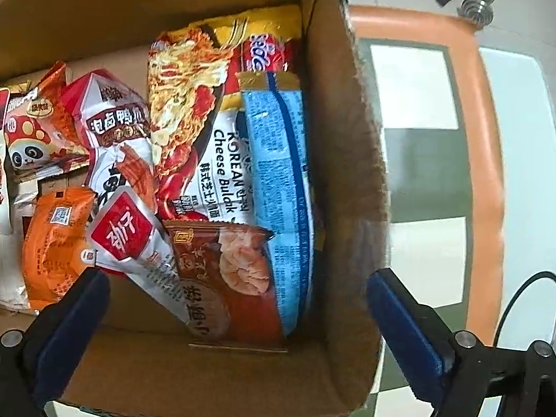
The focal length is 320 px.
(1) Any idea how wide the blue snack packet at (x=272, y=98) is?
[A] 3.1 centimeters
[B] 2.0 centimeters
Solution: A
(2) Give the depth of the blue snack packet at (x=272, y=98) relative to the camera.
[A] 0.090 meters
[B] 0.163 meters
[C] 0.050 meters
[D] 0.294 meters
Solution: B
